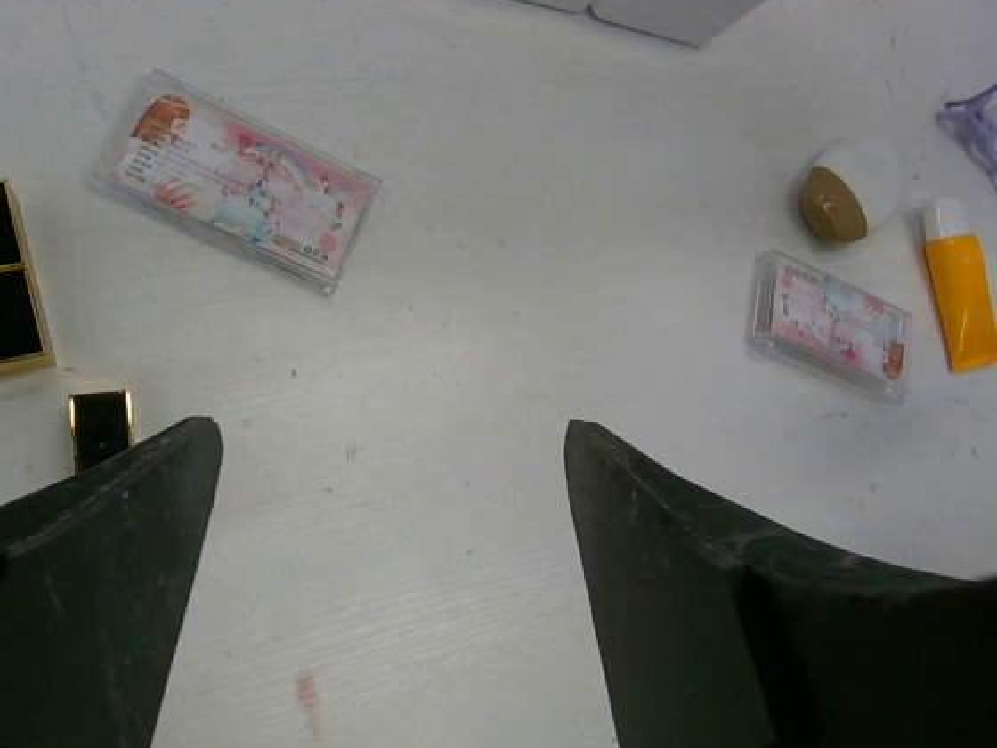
Q1. Turning the image 90 degrees clockwise, in which half would the pink flat packet seen at (234,180) land, top or bottom? Format: JSON
A1. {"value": "top"}

Q2. Drag the pink flat packet seen at (234,180) horizontally toward the nearest side edge of the frame. Which of its sides is at the front, left or right? Format: JSON
A2. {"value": "left"}

